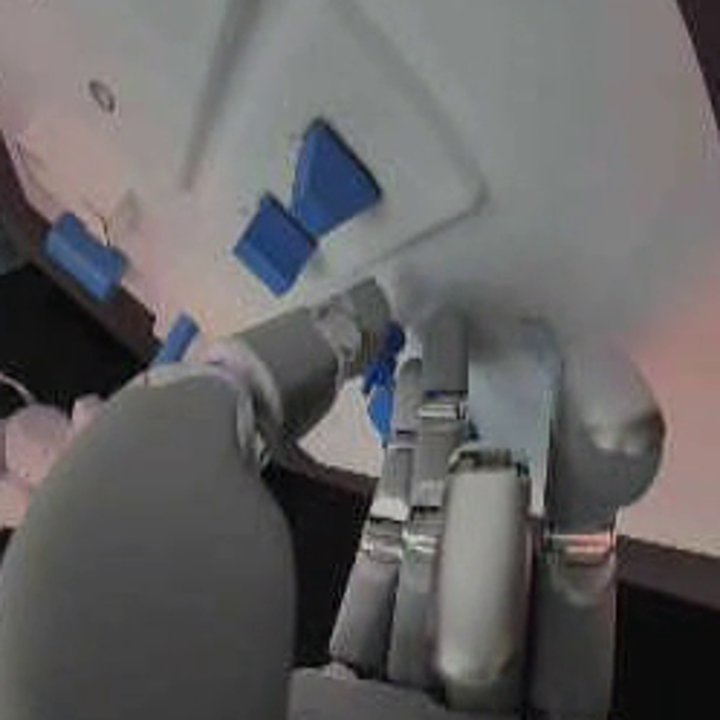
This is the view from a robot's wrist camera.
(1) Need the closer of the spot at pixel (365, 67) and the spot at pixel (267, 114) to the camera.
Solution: the spot at pixel (365, 67)
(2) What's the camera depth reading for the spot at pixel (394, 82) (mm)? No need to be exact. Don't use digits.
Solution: eighty-two millimetres
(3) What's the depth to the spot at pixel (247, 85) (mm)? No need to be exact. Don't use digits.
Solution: one hundred six millimetres
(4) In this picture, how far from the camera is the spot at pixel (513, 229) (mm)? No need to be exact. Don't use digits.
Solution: one hundred one millimetres
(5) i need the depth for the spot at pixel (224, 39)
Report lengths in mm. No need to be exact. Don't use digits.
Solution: eighty-eight millimetres
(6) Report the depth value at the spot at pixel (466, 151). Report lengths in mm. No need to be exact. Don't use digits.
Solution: ninety-two millimetres
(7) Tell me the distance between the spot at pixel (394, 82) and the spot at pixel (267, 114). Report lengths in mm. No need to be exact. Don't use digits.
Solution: thirty-eight millimetres
